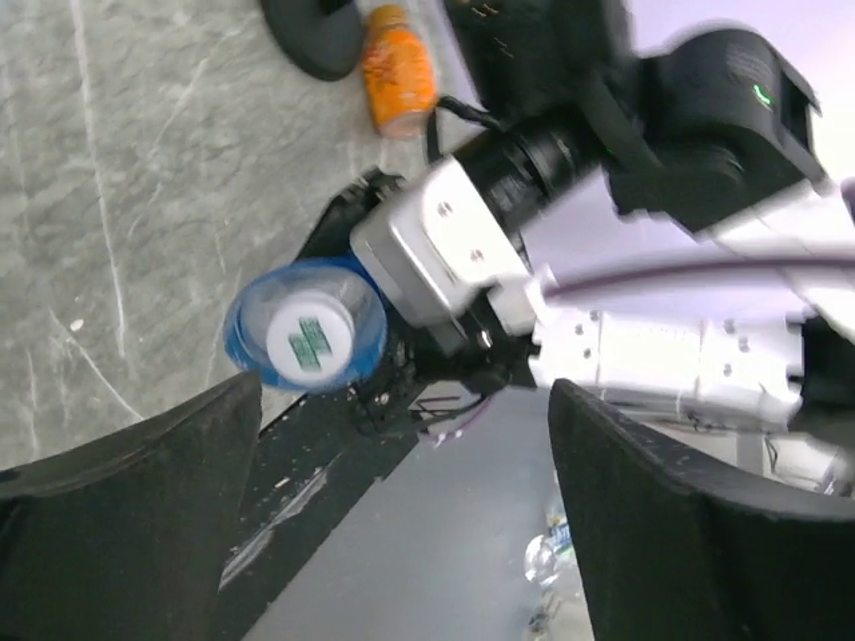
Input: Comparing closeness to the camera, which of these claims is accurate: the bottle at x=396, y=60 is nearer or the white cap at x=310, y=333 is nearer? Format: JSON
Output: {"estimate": "the white cap is nearer"}
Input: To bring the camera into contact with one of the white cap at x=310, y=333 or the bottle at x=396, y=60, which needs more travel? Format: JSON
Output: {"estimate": "the bottle"}
